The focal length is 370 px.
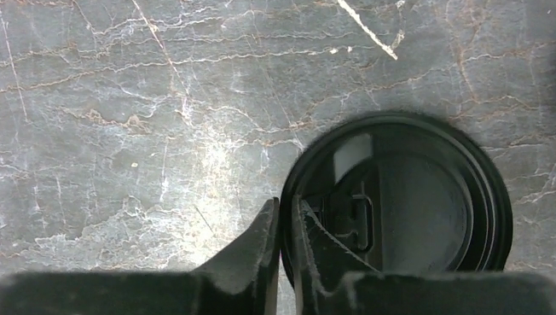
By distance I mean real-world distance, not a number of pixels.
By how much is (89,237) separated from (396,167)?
0.540 ft

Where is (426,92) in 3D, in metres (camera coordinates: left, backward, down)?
(-0.065, -0.160, -0.028)

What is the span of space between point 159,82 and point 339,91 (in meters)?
0.089

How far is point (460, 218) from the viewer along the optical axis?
15.5cm

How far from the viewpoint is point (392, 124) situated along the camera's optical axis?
0.522 ft

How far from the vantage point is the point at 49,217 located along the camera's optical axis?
0.206 meters

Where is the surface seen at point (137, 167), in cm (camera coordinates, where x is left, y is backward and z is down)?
(7.2, -19.2, 0.5)

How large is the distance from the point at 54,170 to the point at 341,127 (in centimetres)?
15.6

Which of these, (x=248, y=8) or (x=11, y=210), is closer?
(x=248, y=8)

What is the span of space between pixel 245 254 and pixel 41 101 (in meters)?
0.172

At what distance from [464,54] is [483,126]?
1.27 inches

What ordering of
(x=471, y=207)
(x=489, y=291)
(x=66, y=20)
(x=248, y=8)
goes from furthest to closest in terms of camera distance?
(x=66, y=20) → (x=248, y=8) → (x=471, y=207) → (x=489, y=291)

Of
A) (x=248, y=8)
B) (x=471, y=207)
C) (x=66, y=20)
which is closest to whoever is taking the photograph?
(x=471, y=207)

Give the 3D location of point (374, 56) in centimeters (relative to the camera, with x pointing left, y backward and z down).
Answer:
(-4.3, -16.3, -4.5)

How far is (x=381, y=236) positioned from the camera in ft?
0.536

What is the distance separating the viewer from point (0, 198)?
21.2cm

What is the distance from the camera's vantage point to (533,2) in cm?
14.8

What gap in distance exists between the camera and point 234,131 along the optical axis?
180mm

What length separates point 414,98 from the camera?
16.1 centimetres

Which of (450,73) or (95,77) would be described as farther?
(95,77)

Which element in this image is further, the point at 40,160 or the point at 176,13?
the point at 40,160

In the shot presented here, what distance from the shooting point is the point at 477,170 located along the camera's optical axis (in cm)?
15.1

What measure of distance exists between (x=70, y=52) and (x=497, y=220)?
0.721ft
